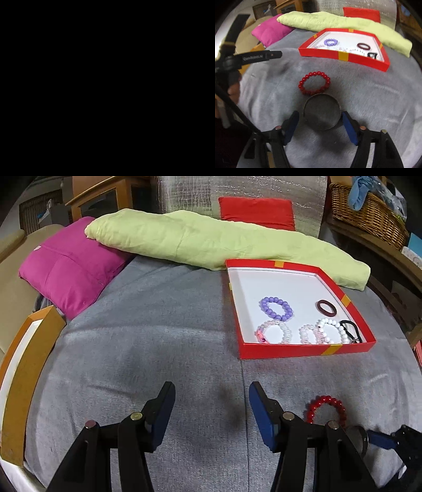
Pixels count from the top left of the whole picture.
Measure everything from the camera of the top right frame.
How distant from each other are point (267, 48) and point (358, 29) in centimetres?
53.9

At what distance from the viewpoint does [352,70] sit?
168mm

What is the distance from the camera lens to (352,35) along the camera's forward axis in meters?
0.289

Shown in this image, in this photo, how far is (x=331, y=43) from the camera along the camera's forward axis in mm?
234

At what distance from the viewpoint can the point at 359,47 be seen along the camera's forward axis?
21.2cm

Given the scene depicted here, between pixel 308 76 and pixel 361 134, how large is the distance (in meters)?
0.147

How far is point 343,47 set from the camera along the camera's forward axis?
22.4cm

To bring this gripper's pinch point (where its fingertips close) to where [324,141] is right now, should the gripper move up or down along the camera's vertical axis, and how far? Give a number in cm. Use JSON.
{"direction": "down", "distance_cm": 4.1}

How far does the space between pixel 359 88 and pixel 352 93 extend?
0.021 m

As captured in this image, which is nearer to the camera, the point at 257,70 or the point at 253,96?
the point at 253,96

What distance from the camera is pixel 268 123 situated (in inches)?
5.11

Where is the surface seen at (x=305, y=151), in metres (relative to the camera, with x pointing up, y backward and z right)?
(-0.096, -0.099, -0.023)

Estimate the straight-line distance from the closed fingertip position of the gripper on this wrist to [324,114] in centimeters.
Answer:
0.7

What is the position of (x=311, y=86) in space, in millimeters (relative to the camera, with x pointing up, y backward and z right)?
(9, -159, -17)

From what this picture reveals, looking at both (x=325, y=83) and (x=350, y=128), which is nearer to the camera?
(x=350, y=128)

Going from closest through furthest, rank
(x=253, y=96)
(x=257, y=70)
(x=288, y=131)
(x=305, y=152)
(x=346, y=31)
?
(x=288, y=131) → (x=305, y=152) → (x=253, y=96) → (x=257, y=70) → (x=346, y=31)

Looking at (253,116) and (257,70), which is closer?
(253,116)

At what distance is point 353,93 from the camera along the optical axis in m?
0.137

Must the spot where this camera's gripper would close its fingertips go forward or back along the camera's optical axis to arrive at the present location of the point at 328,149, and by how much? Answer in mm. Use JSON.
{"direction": "back", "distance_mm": 32}

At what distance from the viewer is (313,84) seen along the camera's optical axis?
16.1cm

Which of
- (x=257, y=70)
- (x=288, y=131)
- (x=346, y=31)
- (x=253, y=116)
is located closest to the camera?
(x=288, y=131)

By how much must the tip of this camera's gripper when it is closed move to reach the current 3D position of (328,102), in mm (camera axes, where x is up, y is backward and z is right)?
(16, -6, 13)

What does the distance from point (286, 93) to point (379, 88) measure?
20.1 cm

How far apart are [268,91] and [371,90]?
9.34 inches

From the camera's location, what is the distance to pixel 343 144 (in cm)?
9.7

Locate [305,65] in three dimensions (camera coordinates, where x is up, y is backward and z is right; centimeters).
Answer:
(6.7, -20.0, -3.7)

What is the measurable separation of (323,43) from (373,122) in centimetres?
29.4
